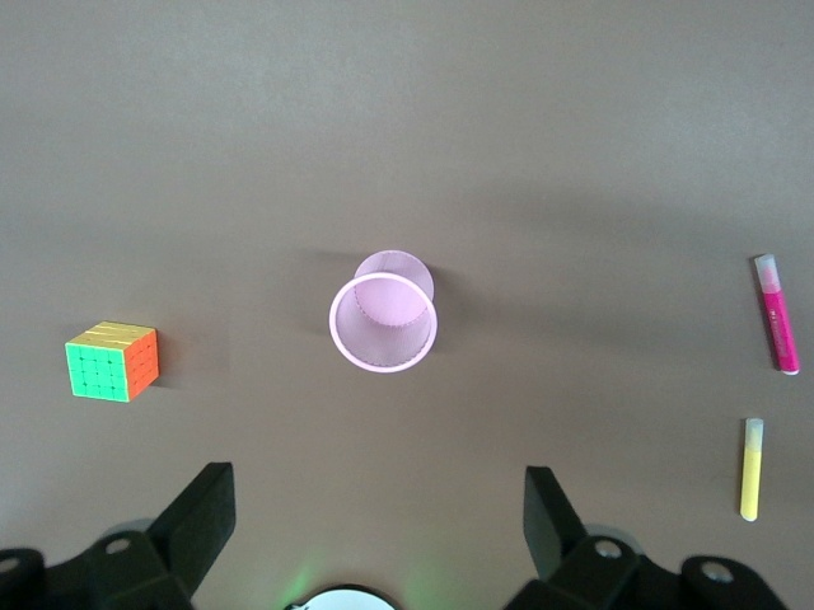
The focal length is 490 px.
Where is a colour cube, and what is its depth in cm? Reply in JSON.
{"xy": [115, 356], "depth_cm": 48.0}
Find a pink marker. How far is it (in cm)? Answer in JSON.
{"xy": [767, 267], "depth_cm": 46.4}
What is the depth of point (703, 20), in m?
0.404
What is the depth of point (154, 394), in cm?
55.9
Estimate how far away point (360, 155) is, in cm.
45.7
